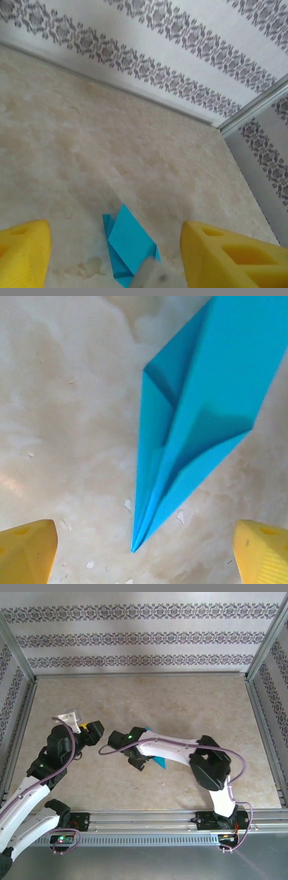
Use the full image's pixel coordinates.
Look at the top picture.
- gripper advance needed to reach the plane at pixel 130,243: 20.2 cm
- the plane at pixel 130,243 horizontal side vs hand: Right
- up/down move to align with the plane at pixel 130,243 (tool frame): Down: 23.4 cm
